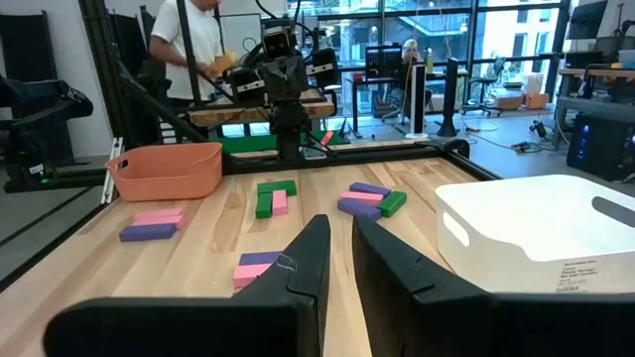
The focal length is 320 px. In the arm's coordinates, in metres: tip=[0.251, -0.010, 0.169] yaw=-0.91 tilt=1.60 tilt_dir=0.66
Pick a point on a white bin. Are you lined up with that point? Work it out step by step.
White bin: at (508, 253)
Where the gripper would land, going straight down: below the picture
Offset right in the picture ≈ 0.157 m
Offset up in the picture ≈ 0.155 m
Picture right, in the arm's axes = (cos(yaw), sin(yaw)) = (cos(-0.91), sin(-0.91)) = (0.614, -0.790)
Picture up, in the arm's axes = (-sin(yaw), cos(yaw)) = (0.790, 0.614)
Move = offset right × picture right + offset up × picture up = 0.157 × (0.614, -0.790) + 0.155 × (0.790, 0.614) = (0.219, -0.029) m
Target = tip + move = (0.251, -0.010) + (0.219, -0.029) = (0.470, -0.039) m
Distance to move = √(0.219² + (-0.029)²) = 0.221 m
Lined up (within 0.02 m)? 0.221 ≥ 0.02, so no
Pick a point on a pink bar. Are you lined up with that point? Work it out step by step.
Pink bar: at (369, 198)
Where the gripper would land, going straight down: below the picture
Offset right in the picture ≈ 0.071 m
Offset up in the picture ≈ 0.407 m
Picture right, in the arm's axes = (cos(yaw), sin(yaw)) = (cos(-0.91), sin(-0.91)) = (0.614, -0.790)
Picture up, in the arm's axes = (-sin(yaw), cos(yaw)) = (0.790, 0.614)
Move = offset right × picture right + offset up × picture up = 0.071 × (0.614, -0.790) + 0.407 × (0.790, 0.614) = (0.365, 0.194) m
Target = tip + move = (0.251, -0.010) + (0.365, 0.194) = (0.616, 0.184) m
Distance to move = √(0.365² + 0.194²) = 0.413 m
Lined up (within 0.02 m)? 0.413 ≥ 0.02, so no
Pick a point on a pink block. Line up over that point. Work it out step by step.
Pink block: at (281, 209)
Where the gripper would land, going straight down: below the picture
Offset right in the picture ≈ -0.078 m
Offset up in the picture ≈ 0.395 m
Picture right, in the arm's axes = (cos(yaw), sin(yaw)) = (cos(-0.91), sin(-0.91)) = (0.614, -0.790)
Picture up, in the arm's axes = (-sin(yaw), cos(yaw)) = (0.790, 0.614)
Move = offset right × picture right + offset up × picture up = -0.078 × (0.614, -0.790) + 0.395 × (0.790, 0.614) = (0.264, 0.304) m
Target = tip + move = (0.251, -0.010) + (0.264, 0.304) = (0.515, 0.294) m
Distance to move = √(0.264² + 0.304²) = 0.403 m
Lined up before moving (within 0.02 m)? 0.403 ≥ 0.02, so no
